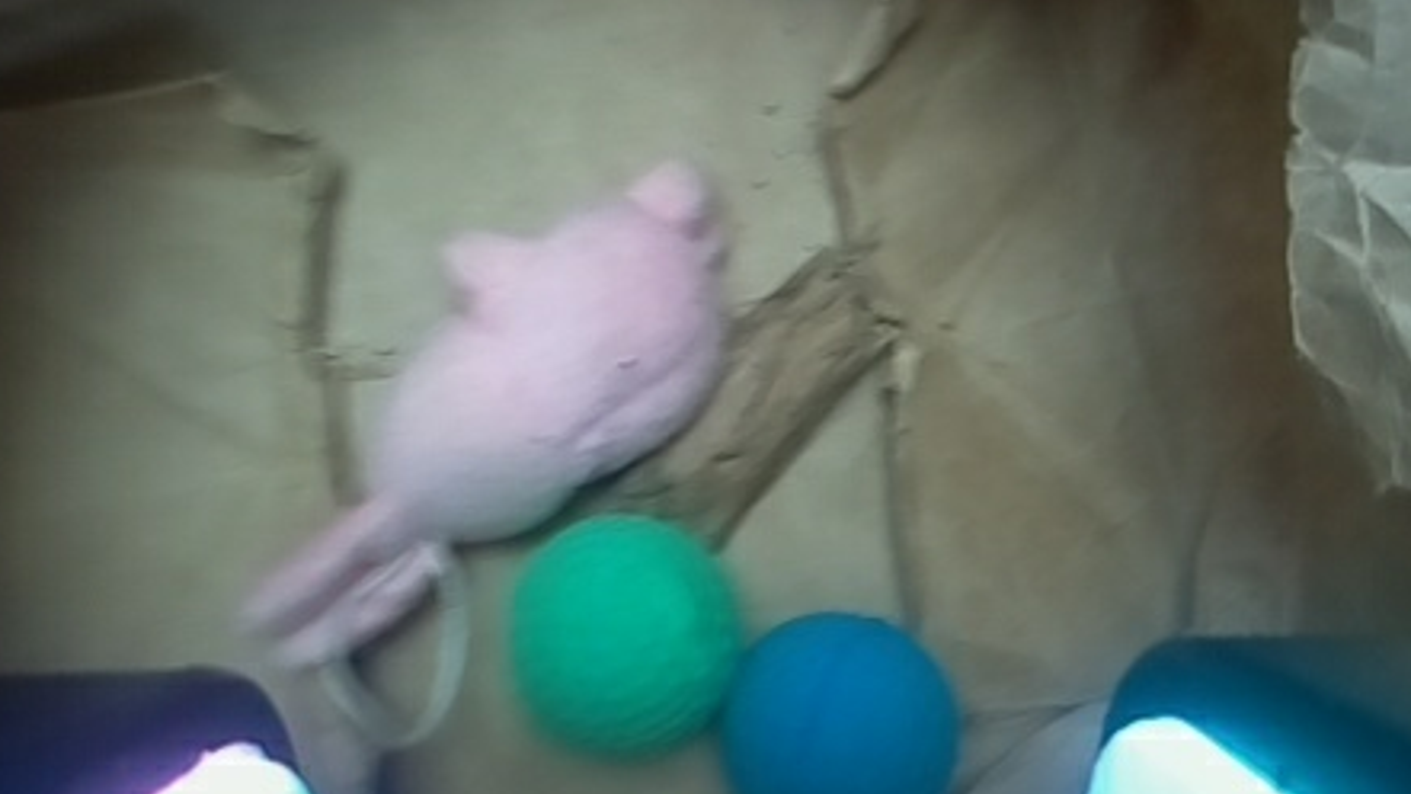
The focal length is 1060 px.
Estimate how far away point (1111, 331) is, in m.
0.202
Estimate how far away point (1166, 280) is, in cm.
20.0
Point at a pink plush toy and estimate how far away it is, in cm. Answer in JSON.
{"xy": [548, 388], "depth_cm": 16.3}
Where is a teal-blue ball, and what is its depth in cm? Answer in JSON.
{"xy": [839, 731], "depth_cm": 16.4}
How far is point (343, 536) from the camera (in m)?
0.164
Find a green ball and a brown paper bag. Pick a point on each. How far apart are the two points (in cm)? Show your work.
Green ball: pixel (619, 635), depth ≈ 16.5 cm
Brown paper bag: pixel (1358, 200), depth ≈ 11.3 cm
Gap in the image plane ≈ 10.3 cm
Depth gap = 16.5 - 11.3 = 5.2 cm
Total distance = sqrt(gap in the image plane^2 + depth gap^2) = sqrt(10.3^2 + 5.2^2) = 11.5 cm
